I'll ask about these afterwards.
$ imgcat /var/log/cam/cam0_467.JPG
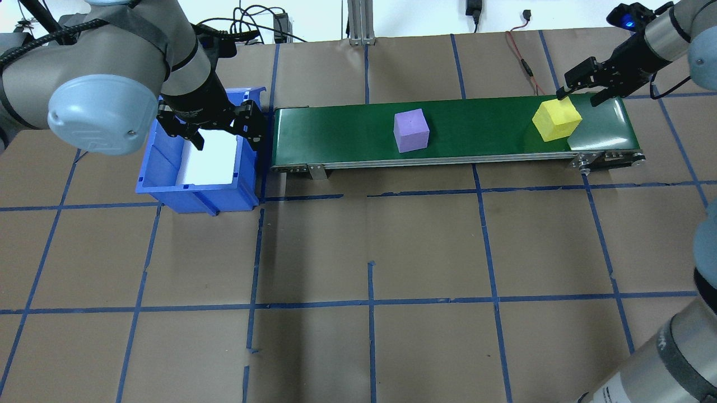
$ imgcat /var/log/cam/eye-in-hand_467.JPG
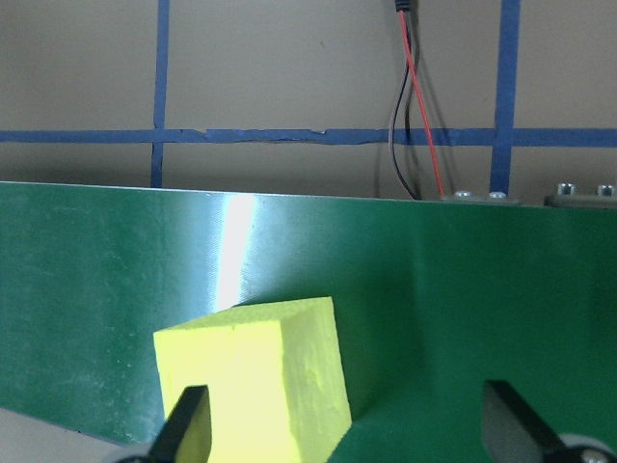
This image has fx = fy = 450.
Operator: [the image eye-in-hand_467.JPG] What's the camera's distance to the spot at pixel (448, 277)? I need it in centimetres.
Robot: 19.7
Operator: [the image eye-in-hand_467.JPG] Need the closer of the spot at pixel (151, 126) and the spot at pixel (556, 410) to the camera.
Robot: spot at pixel (556, 410)
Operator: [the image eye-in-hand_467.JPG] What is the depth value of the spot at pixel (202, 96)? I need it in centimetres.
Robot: 32.3
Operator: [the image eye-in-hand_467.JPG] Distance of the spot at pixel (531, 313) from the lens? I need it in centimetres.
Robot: 18.5
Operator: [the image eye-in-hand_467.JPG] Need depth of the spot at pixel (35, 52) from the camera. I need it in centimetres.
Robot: 38.7
